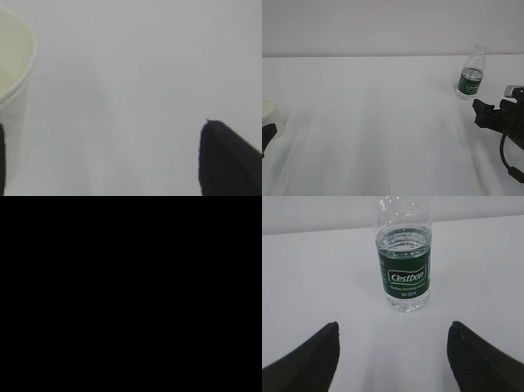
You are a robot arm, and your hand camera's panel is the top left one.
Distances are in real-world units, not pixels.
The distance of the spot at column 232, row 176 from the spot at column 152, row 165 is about 15.3 cm.
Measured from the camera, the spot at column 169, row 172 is 24.9 cm away.
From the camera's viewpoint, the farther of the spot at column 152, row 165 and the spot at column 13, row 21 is the spot at column 152, row 165.
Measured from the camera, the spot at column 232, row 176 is 9.9 cm away.
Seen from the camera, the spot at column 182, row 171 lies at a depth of 25.2 cm.
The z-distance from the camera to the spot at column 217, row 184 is 10.8 cm.
